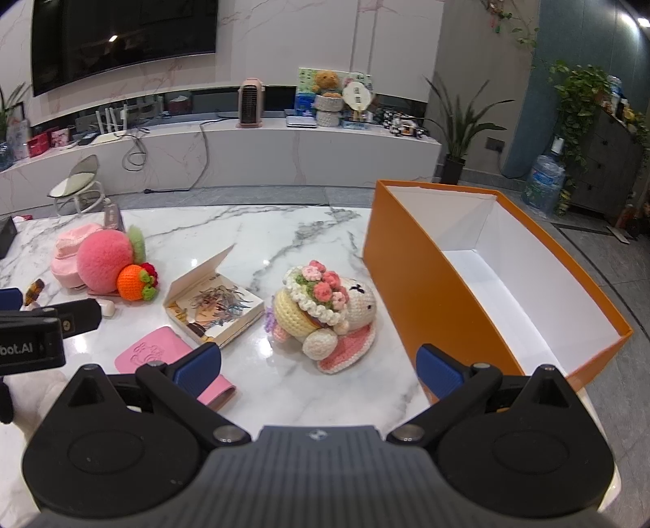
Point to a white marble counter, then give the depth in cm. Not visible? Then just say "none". x=284, y=232, 46 centimeters
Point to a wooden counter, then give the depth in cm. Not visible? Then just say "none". none
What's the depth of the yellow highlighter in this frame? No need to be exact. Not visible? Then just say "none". none
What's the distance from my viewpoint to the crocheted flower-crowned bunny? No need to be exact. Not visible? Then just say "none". 25 centimeters
